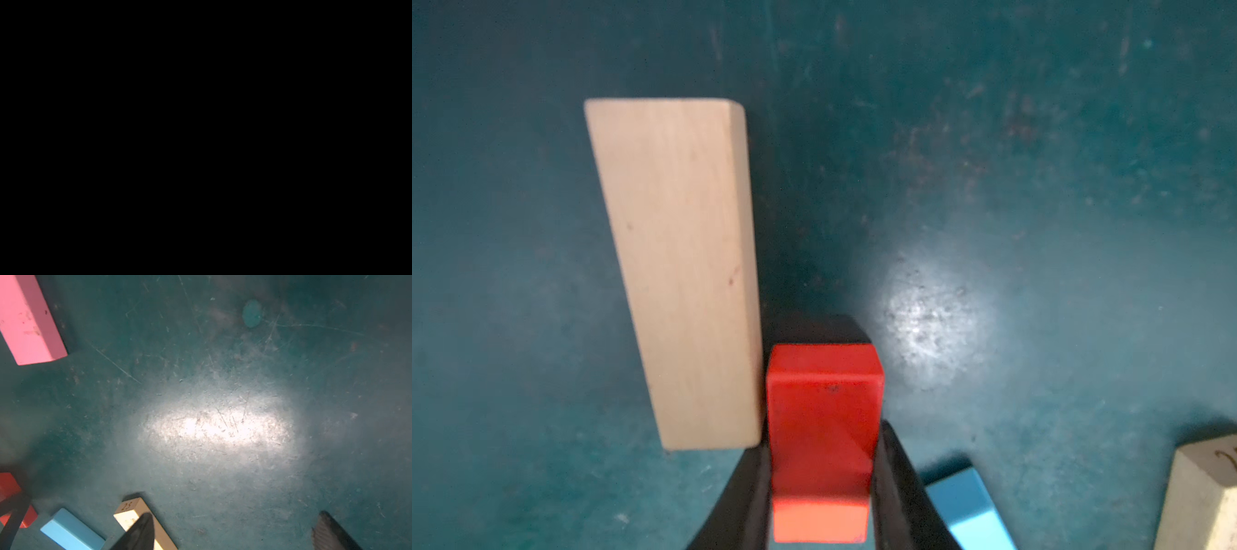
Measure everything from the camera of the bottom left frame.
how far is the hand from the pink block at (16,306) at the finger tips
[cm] 17.5 centimetres
